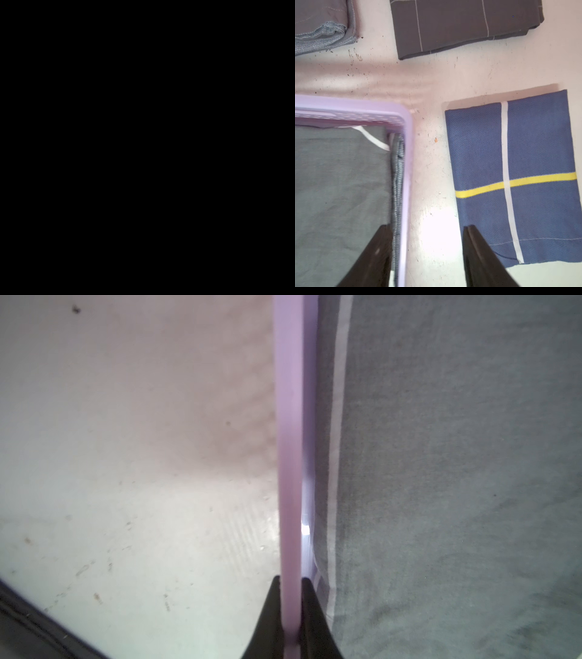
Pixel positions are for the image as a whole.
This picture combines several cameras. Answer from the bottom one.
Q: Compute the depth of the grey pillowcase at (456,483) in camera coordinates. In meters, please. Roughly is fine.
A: 0.11m
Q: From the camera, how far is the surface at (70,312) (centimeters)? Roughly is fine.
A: 11cm
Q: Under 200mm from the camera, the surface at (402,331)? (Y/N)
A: Y
